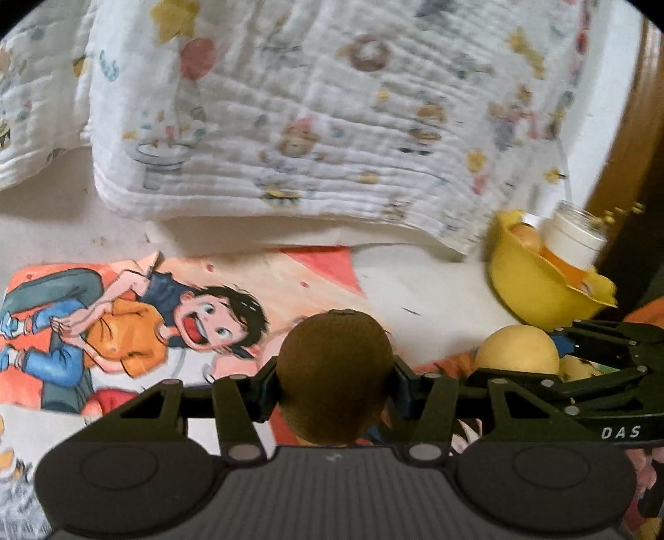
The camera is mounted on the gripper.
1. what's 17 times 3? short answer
It's 51
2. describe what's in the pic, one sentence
A black gripper holds a round brown fruit in front of a cartoon-printed surface, with a patterned white cloth hanging above and a yellow container holding a white-lidded jar at the right.
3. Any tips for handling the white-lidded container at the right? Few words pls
Keep it upright, grip gently
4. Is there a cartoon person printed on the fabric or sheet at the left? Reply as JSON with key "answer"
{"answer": "yes"}
5. In terms of distance to the camera, which is greater: the spot at [156, 188] or the kiwi at [334, 374]?
The spot at [156, 188]
6. In terms of depth, which comes first from the camera: the spot at [448, 402] or the spot at [173, 127]?
The spot at [448, 402]
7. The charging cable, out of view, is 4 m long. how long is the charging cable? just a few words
4 m
